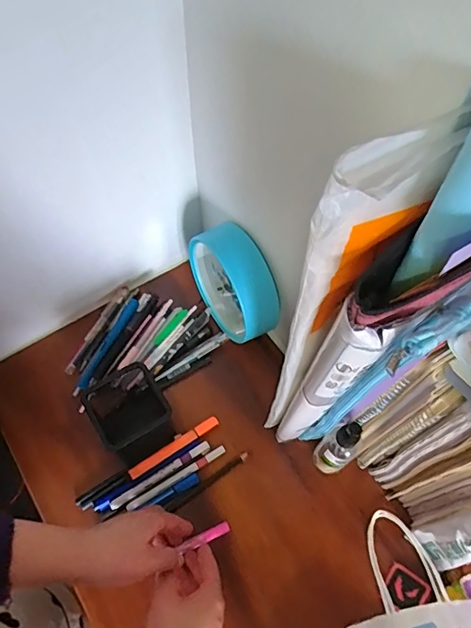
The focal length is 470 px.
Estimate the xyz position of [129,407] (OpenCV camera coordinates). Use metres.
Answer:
(-0.139, 0.123, 0.617)

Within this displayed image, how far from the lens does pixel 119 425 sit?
614mm

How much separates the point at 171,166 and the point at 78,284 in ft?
0.685

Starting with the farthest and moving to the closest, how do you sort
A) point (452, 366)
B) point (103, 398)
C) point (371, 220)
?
1. point (103, 398)
2. point (452, 366)
3. point (371, 220)

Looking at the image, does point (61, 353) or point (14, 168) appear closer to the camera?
point (14, 168)

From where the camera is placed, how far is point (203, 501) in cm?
56.0

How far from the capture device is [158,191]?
0.604 meters

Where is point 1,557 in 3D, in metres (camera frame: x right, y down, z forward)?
(-0.184, 0.191, 0.369)

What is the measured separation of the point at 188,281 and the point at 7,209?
280 millimetres

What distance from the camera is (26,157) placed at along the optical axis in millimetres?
481

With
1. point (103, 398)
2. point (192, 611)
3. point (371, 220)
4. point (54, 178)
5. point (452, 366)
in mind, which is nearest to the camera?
point (371, 220)

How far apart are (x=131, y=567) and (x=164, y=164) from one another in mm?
438

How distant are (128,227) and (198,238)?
0.100m

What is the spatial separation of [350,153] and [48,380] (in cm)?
55.1

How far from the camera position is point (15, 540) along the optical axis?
1.226 ft

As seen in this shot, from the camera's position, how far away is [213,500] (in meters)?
0.561

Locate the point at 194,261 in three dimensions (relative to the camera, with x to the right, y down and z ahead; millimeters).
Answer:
(-54, -70, 630)

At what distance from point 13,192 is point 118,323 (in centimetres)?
21.1

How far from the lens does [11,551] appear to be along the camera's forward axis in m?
0.370

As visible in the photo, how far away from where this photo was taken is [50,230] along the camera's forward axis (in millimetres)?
579

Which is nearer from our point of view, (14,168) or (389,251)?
(389,251)

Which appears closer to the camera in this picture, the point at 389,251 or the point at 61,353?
the point at 389,251

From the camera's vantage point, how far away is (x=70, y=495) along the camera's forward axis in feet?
1.853
